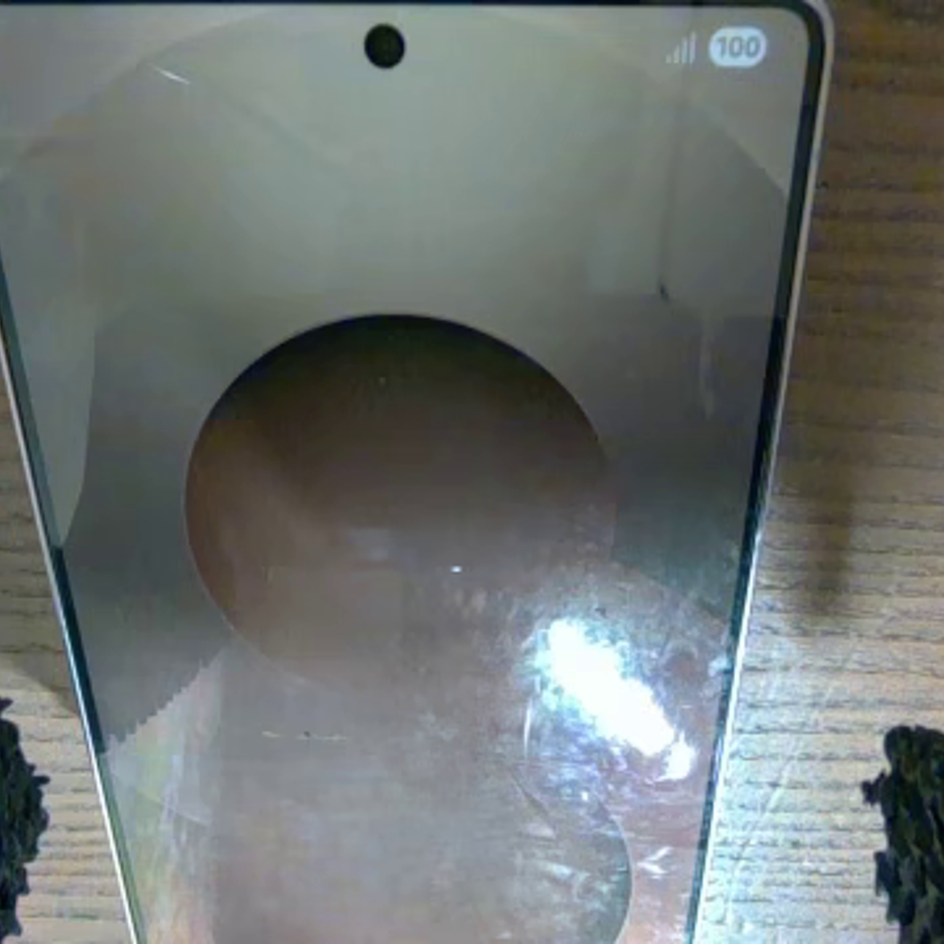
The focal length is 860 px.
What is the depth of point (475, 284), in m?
0.08
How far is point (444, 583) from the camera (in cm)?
9.8
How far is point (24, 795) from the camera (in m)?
0.09
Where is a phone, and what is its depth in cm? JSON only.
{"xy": [394, 237], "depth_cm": 8.2}
